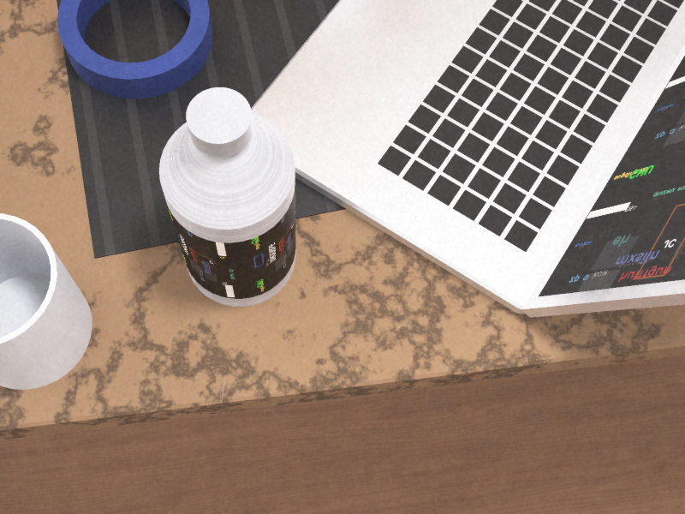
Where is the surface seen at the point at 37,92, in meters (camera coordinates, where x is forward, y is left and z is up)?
(0.613, 0.207, 0.112)

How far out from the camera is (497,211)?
1.900 ft

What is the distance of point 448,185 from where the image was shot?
0.584 meters

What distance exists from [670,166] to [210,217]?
27.2 centimetres

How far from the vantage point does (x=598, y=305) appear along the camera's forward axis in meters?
0.494

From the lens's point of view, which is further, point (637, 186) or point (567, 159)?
point (567, 159)

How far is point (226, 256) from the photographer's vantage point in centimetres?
48.4

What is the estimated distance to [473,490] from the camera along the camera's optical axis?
4.126ft

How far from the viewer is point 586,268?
526 millimetres

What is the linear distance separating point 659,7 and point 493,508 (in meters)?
0.801

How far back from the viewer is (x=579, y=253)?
54.6 centimetres

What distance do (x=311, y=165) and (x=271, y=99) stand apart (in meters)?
0.056

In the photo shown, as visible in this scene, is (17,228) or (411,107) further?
(411,107)

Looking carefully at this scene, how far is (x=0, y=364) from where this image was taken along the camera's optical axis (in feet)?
1.595

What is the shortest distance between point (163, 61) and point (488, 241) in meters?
0.243

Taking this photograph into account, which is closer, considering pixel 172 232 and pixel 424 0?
pixel 172 232

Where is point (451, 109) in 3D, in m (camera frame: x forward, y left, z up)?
(0.606, -0.073, 0.099)

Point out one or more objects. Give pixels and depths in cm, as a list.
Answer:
- bottle (231,199): 44.1 cm
